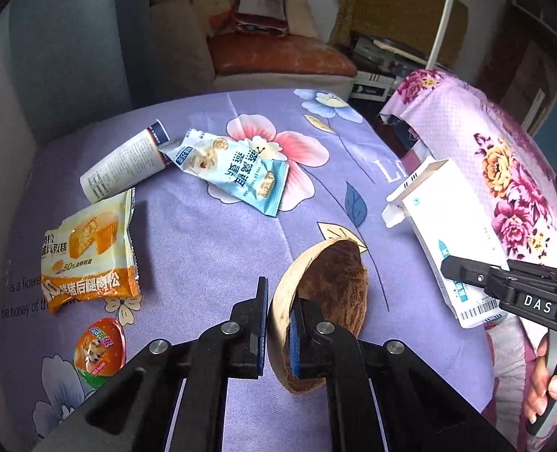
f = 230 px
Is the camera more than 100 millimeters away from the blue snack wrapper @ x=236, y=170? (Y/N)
Y

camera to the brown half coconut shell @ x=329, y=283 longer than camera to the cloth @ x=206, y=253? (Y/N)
N

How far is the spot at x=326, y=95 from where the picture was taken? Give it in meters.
0.378 meters

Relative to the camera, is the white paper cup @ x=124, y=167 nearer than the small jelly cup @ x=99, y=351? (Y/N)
N

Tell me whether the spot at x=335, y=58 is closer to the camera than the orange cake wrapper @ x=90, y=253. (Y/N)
N

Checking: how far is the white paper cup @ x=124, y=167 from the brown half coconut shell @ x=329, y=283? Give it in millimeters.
218 millimeters

